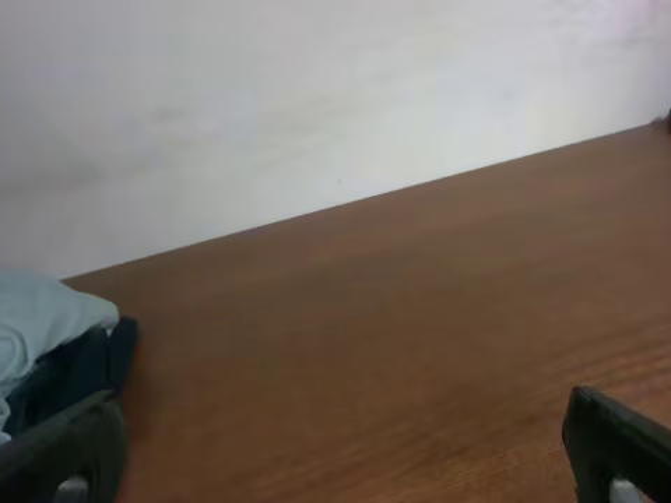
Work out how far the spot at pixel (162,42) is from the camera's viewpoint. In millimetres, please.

approx. 513 mm

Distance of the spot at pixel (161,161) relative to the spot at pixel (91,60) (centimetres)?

approx. 12.9 cm

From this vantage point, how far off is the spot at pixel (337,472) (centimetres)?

approx. 28.0 cm

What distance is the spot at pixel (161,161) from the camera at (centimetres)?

approx. 56.7 cm

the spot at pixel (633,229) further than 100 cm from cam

no

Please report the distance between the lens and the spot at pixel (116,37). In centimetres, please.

approx. 50.0 cm

